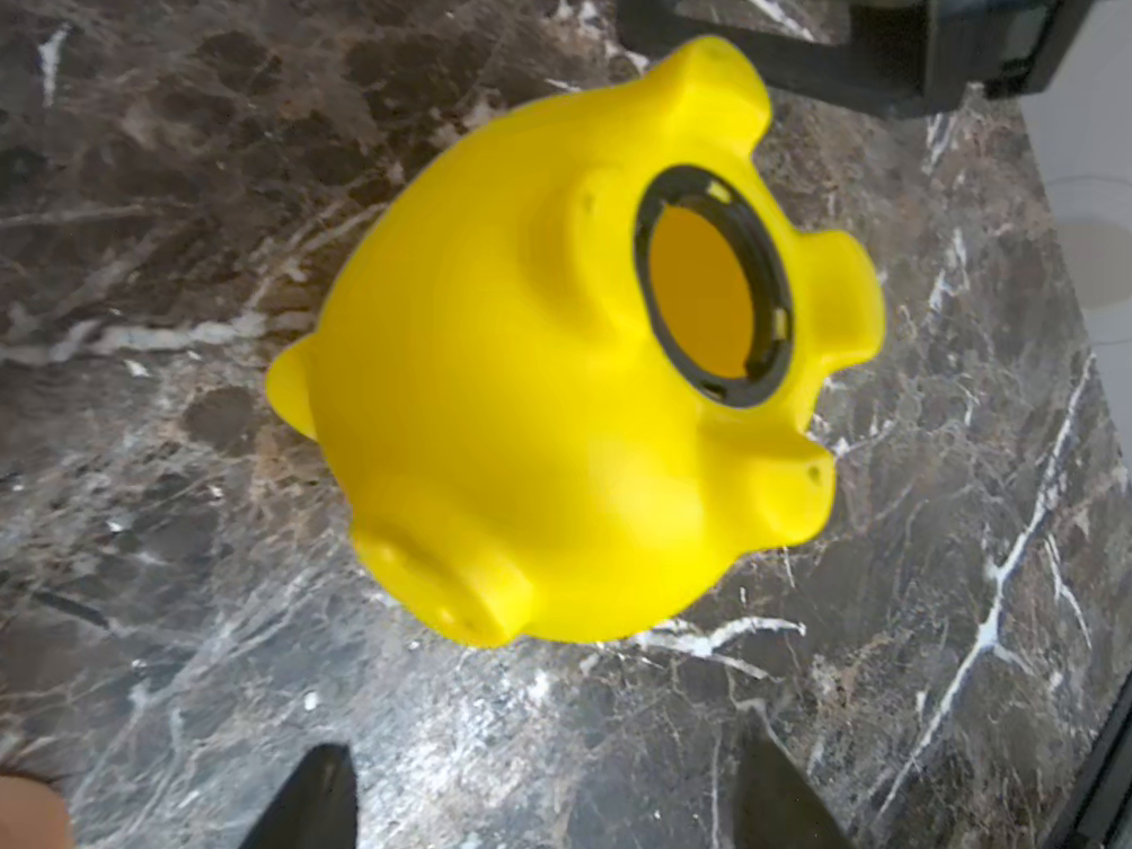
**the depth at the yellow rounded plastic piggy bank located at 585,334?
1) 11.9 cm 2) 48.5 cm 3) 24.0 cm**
1

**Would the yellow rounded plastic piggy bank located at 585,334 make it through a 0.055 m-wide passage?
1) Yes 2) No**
2

